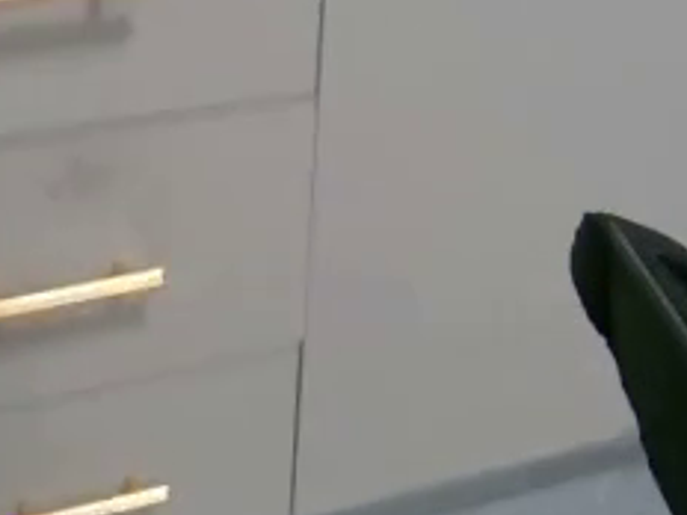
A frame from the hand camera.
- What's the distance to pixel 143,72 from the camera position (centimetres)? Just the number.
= 63.8
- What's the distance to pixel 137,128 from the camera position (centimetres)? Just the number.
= 65.8
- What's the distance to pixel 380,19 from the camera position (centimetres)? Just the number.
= 71.0
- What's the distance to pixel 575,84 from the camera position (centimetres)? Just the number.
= 83.4
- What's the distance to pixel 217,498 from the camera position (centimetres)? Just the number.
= 90.8
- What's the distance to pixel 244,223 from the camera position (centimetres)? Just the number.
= 74.3
